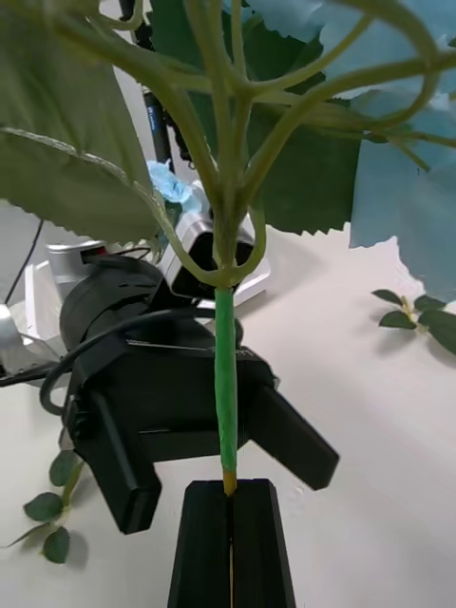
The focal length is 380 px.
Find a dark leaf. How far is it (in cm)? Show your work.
Pixel: (47, 505)
Endpoints: (28, 516), (61, 499)
Span in pixels = sqrt((61 - 28)^2 + (516 - 499)^2) = 37 px
True span: about 4.3 cm
Depth = focal length * true span / span in pixels = 380 * 4.3 / 37 = 44.2 cm
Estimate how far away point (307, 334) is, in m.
0.515
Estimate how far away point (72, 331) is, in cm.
24.0
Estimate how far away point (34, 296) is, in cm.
59.1
